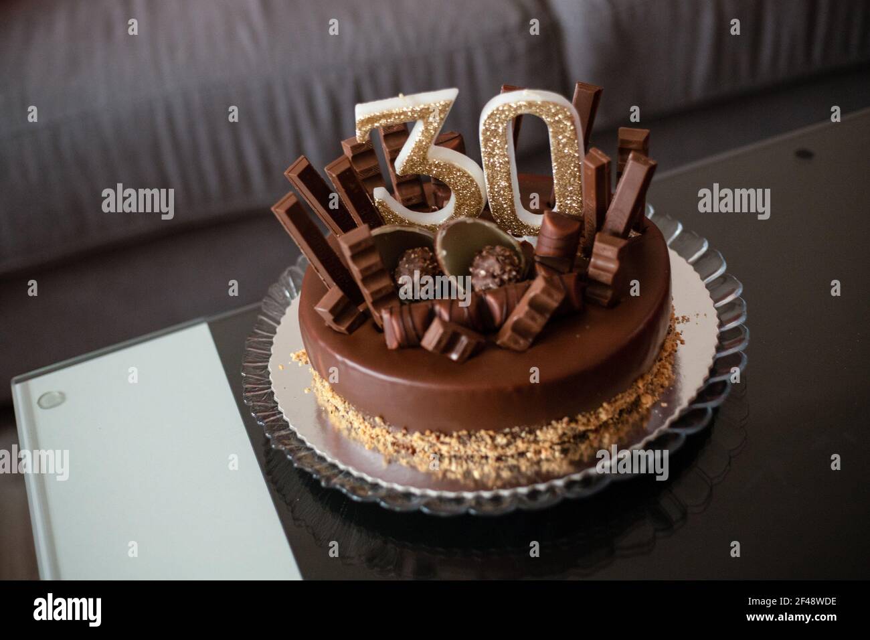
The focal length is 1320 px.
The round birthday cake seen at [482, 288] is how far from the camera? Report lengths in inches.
28.4
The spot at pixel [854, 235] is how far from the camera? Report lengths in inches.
35.4
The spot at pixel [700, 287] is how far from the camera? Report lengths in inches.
32.8
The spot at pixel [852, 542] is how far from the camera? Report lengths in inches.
27.3
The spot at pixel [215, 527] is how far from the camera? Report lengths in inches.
29.9
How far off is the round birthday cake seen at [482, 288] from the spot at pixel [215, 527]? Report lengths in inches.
8.2
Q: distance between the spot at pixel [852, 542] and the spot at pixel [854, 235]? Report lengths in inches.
10.9
